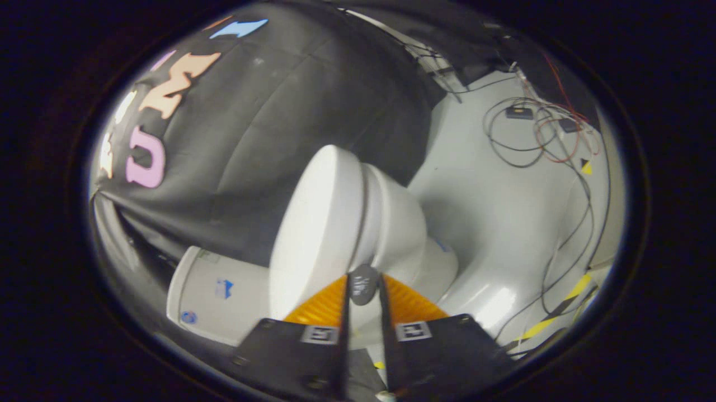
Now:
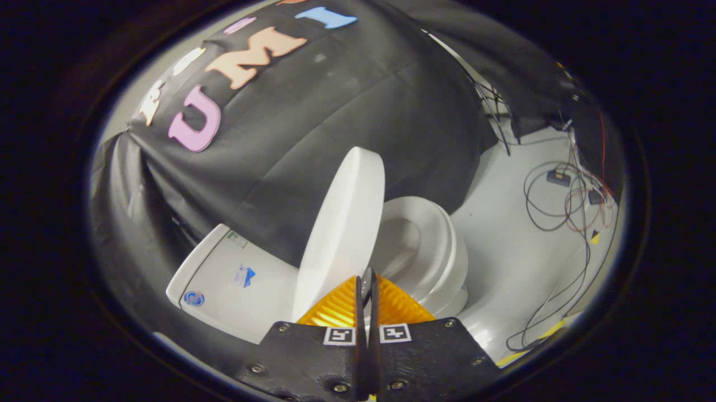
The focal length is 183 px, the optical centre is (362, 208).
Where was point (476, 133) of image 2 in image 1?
[418, 89]
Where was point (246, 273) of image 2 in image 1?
[225, 285]
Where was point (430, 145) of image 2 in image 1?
[368, 111]
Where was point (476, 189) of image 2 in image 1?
[436, 145]
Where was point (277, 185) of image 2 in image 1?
[232, 193]
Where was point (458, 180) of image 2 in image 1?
[413, 140]
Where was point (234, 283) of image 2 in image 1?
[216, 296]
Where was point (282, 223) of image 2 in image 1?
[251, 228]
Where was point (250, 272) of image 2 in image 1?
[228, 284]
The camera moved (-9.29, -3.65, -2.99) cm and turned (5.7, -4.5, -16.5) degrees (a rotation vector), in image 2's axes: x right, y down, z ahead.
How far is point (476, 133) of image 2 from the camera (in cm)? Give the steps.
Same point in image 1: (418, 89)
Lens distortion: too large to triangulate
Estimated depth ~ 70.7 cm
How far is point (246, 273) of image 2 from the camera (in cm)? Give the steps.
Same point in image 1: (225, 285)
Lens distortion: too large to triangulate
Estimated depth ~ 38.3 cm
